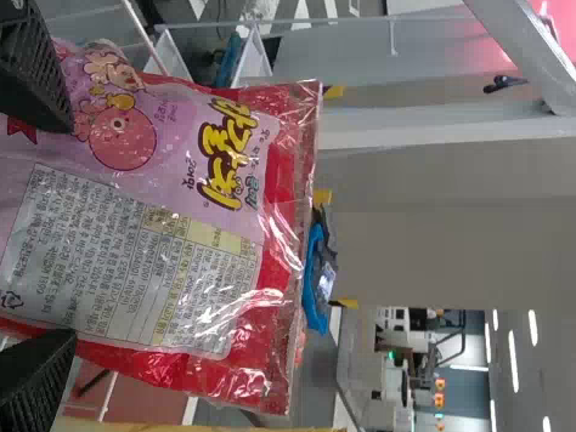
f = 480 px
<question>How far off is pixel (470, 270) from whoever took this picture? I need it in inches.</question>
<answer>73.2 inches</answer>
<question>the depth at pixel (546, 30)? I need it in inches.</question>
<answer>8.3 inches</answer>
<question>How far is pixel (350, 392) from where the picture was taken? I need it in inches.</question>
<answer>231.3 inches</answer>
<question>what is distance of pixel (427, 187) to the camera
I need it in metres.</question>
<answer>1.620 metres</answer>
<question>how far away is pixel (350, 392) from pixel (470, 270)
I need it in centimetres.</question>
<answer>447.5 centimetres</answer>
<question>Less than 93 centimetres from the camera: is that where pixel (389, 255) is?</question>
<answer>No</answer>
